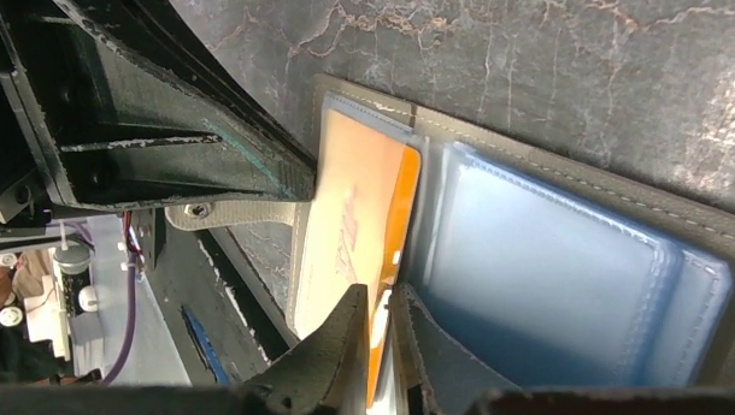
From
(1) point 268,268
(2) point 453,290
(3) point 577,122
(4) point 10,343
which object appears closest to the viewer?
(3) point 577,122

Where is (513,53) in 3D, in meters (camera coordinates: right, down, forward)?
(0.033, -0.034, 0.117)

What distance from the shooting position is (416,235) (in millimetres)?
148

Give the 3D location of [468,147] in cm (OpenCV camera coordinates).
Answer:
(2.5, -1.5, 12.9)

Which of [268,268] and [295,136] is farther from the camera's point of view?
[268,268]

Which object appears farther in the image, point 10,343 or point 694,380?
point 10,343

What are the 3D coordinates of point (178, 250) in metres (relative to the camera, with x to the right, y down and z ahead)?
(-0.131, 0.030, 0.364)

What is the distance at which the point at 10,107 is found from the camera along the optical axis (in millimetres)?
165

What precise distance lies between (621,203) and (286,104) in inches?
5.77

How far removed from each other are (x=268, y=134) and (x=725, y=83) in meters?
0.129

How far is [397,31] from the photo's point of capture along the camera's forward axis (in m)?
0.151

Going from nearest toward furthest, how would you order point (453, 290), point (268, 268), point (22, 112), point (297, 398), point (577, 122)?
1. point (297, 398)
2. point (577, 122)
3. point (453, 290)
4. point (22, 112)
5. point (268, 268)

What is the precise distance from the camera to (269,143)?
17.2 centimetres

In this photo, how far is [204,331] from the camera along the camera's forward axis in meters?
0.335

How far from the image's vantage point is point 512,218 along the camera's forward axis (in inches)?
4.67

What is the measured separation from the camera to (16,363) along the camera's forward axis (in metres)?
1.368

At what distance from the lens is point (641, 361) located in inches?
3.70

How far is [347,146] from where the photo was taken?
16.7cm

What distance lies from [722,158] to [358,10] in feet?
0.378

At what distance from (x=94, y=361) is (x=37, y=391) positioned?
35.36 inches

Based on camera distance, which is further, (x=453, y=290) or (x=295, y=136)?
(x=295, y=136)

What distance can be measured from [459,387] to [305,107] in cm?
14.5

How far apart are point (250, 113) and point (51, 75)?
2.29 inches
